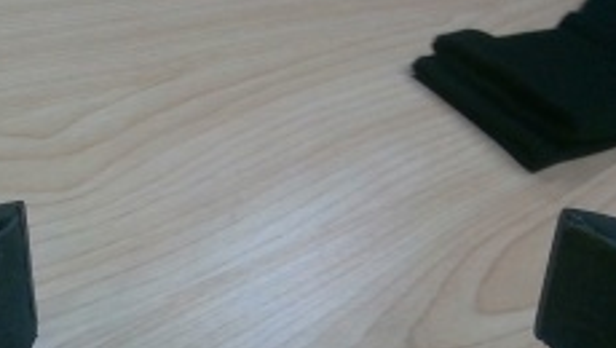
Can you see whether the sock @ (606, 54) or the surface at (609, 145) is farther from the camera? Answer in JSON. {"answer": "sock @ (606, 54)"}
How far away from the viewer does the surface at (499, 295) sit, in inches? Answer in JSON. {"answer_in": 7.0}
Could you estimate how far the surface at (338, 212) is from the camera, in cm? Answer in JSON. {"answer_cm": 18.7}
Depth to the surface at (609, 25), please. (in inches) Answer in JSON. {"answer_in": 12.9}
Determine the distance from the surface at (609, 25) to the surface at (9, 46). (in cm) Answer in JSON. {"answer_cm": 29.2}
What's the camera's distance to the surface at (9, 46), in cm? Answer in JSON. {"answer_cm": 20.8}
